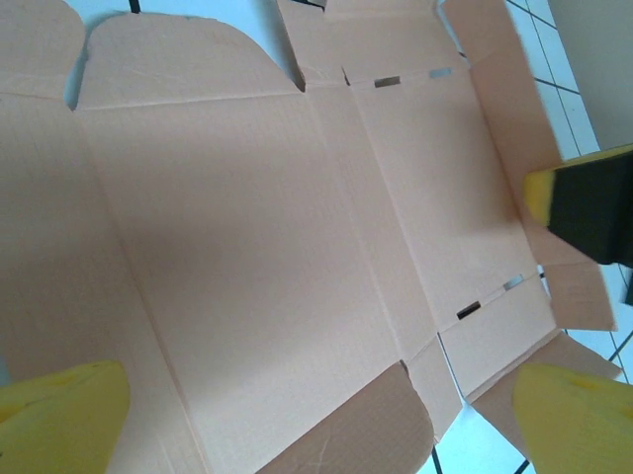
the cardboard located at column 260, row 241 lateral position vs fingertips (inches; count right as positive)	-1.0
the cardboard located at column 260, row 241 forward offset from the jaw tips along the gripper's pointing direction (inches)	3.2
